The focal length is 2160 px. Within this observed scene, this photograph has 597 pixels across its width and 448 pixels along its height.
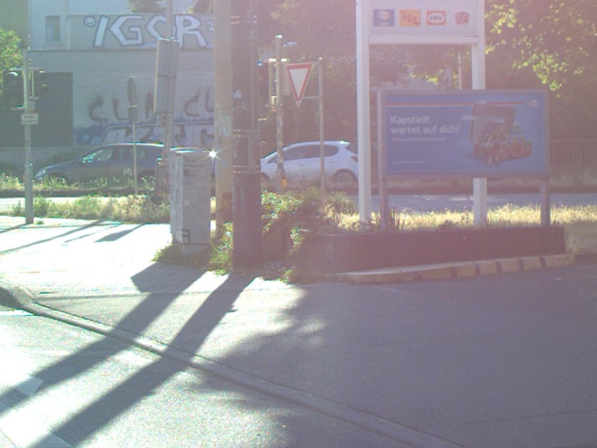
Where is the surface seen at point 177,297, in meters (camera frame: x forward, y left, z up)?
(21.81, 1.22, -0.74)

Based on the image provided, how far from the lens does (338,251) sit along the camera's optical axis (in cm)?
2311

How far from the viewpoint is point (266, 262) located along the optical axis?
24.1 meters

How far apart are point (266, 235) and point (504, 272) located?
11.1 ft

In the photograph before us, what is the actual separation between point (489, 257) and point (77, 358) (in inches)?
277

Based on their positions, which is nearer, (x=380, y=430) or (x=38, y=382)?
(x=380, y=430)

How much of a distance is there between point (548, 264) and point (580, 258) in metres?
0.52

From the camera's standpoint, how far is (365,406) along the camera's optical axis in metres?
13.8

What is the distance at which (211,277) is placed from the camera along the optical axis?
2423cm

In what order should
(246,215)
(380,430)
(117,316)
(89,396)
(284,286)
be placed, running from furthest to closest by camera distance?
(246,215) → (284,286) → (117,316) → (89,396) → (380,430)

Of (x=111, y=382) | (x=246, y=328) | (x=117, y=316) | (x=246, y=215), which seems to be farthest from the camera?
(x=246, y=215)

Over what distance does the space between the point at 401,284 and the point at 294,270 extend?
299cm

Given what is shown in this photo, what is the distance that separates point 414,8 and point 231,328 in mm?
11698

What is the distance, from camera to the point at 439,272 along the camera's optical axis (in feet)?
70.2

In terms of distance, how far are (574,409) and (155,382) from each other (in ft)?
12.0

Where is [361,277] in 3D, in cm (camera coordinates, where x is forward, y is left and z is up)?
(2141, -62, -53)

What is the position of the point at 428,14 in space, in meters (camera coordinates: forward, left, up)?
(29.56, -1.77, 2.86)

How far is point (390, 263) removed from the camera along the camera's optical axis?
2261 cm

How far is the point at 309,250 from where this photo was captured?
79.9 ft

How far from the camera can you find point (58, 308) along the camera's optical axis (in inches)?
869

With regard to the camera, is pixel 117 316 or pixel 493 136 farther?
pixel 493 136

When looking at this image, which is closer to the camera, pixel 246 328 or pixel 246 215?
pixel 246 328

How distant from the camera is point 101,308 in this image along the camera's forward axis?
21.5 meters
